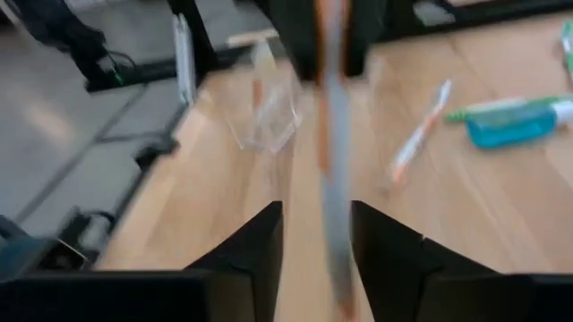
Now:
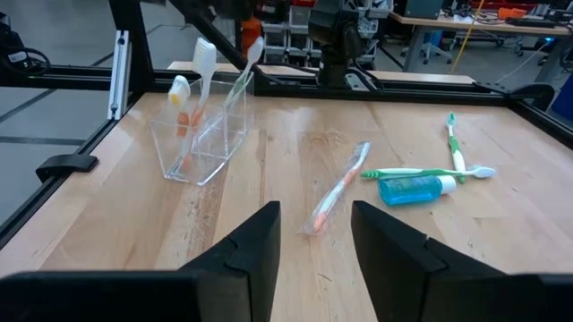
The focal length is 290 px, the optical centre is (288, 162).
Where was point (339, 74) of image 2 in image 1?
[406, 7]
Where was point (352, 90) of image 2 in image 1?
[424, 24]
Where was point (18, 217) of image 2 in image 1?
[128, 198]
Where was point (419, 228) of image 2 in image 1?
[527, 170]
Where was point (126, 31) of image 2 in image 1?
[182, 15]
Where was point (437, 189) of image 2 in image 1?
[550, 121]
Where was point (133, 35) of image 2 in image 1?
[189, 19]
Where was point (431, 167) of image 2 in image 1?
[539, 96]
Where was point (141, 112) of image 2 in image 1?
[208, 90]
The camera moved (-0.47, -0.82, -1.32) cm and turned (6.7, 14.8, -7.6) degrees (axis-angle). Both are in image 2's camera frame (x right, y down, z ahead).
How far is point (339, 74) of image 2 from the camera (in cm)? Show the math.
In image 1: (406, 7)
Lens distortion: small
With the camera's turn undone = (406, 7) rotated by (-6.7, -14.8, 7.6) degrees = (337, 67)
Shift in y = 67 - 74 = -7 px, too small to triangulate
Depth by eye: about 55.2 cm
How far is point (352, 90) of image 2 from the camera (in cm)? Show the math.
In image 1: (424, 24)
Lens distortion: small
With the camera's turn undone = (424, 24) rotated by (-6.7, -14.8, 7.6) degrees = (350, 85)
Shift in y = 85 - 90 = -5 px, too small to triangulate
Depth by eye: about 56.0 cm
